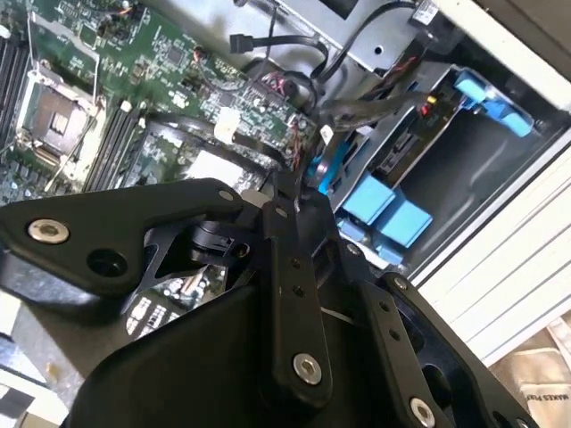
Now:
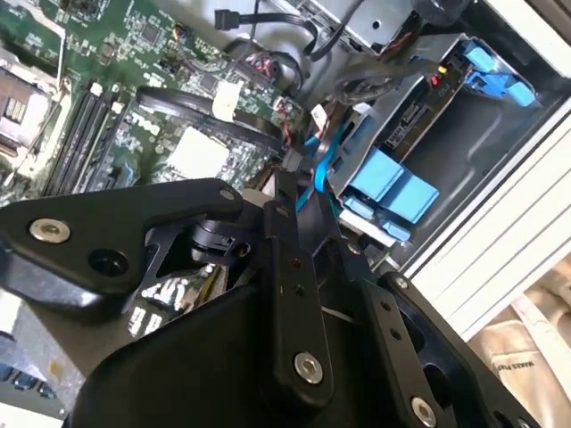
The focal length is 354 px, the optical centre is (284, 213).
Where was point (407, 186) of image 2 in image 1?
[398, 212]
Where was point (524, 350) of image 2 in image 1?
[558, 382]
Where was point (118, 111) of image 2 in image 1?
[143, 126]
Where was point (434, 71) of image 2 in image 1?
[423, 101]
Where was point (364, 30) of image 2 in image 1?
[366, 56]
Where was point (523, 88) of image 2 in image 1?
[517, 119]
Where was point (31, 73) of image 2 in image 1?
[73, 92]
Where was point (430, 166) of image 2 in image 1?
[435, 188]
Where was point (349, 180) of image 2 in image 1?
[340, 203]
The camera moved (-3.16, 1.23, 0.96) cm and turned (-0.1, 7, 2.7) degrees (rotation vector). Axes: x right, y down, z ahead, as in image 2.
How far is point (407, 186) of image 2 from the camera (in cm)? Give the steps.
Same point in image 1: (398, 212)
Lens distortion: small
With the camera's turn undone = (398, 212) rotated by (0.1, -7, -2.7) degrees = (352, 207)
Disparity in x = 352 - 407 = -55 px
Pixels from centre = 352 - 284 = 68 px
Depth = (focal length · move right - pixels from centre · move ahead) / disparity = (354 · (-3.16) - 68 · 0.96) / (-55) = (-1118.64 - 65.28) / (-55) = -1183.92 / (-55) = 21.5 cm
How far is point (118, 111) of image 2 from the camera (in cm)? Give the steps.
Same point in image 1: (143, 126)
Lens distortion: small
With the camera's turn undone = (143, 126) rotated by (0.1, -7, -2.7) degrees = (86, 128)
Disparity in x = 86 - 118 = -32 px
Pixels from centre = 86 - 284 = -198 px
Depth = (focal length · move right - pixels from centre · move ahead) / disparity = (354 · (-3.16) - (-198) · 0.96) / (-32) = (-1118.64 - (-190.08)) / (-32) = -928.56 / (-32) = 29.0 cm
